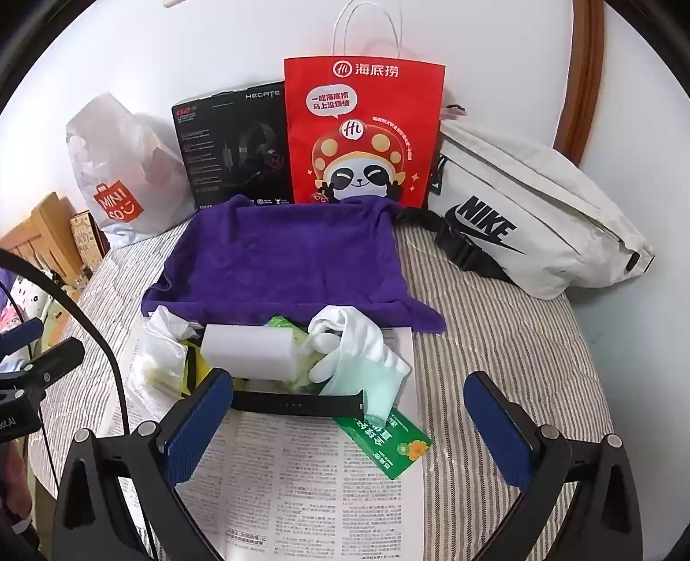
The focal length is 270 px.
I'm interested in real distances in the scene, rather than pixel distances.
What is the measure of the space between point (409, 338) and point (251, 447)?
0.20m

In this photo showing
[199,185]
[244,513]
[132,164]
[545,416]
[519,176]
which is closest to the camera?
[244,513]

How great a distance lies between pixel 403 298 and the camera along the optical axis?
0.29 m

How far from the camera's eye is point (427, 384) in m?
0.26

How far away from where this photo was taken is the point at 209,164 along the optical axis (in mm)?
414

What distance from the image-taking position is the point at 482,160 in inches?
12.98

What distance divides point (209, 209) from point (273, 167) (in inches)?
5.39

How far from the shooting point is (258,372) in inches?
8.65

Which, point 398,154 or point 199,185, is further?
point 199,185

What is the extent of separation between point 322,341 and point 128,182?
1.396 feet

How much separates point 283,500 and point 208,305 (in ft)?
0.74

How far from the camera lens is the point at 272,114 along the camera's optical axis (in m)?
0.36

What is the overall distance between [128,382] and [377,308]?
0.32 m

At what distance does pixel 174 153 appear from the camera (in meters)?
0.42

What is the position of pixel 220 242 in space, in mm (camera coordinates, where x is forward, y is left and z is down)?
(406, 203, -64)

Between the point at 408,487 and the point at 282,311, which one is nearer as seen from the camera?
the point at 408,487

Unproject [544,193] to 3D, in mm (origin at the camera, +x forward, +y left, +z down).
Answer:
(272, -260, -118)

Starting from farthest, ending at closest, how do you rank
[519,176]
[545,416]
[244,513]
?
1. [519,176]
2. [545,416]
3. [244,513]

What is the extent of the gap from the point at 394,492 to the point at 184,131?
1.915ft

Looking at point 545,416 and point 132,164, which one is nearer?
point 545,416

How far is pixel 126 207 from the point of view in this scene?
0.36 metres

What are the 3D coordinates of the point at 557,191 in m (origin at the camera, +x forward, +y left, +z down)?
(0.251, -0.268, -0.117)

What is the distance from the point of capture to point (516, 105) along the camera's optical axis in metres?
0.39
